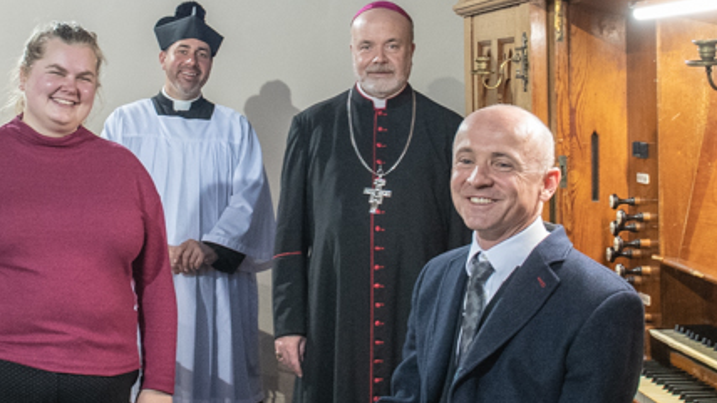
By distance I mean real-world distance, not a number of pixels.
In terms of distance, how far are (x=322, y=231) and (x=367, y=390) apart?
1.47 feet

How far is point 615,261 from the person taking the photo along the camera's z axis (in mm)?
2792

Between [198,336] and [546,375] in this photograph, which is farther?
[198,336]

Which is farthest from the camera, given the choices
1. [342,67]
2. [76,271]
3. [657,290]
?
[342,67]

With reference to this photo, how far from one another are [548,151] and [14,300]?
1.06 m

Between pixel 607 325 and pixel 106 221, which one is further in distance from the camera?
pixel 106 221

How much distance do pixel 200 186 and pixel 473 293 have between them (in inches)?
71.3

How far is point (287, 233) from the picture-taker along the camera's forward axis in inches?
124

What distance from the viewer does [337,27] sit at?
15.7ft

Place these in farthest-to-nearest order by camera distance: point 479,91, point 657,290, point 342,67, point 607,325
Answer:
point 342,67
point 479,91
point 657,290
point 607,325

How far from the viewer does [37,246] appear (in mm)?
2205

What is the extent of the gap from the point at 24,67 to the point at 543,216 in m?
1.32

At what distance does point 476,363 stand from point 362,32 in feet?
4.52

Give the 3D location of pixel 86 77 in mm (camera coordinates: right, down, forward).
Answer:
(-547, -249, 2285)

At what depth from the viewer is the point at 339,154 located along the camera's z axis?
3125 millimetres

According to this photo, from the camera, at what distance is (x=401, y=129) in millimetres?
3124

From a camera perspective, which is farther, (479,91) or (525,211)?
(479,91)

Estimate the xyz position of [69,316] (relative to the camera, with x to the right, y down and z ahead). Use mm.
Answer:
(-569, 228, 2221)

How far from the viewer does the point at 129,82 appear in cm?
472

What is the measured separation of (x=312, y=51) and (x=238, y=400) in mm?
1750

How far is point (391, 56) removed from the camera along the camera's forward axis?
3083mm

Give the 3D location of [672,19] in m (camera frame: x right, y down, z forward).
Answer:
(0.74, -0.43, 2.72)

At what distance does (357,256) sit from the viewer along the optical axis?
3.07 metres
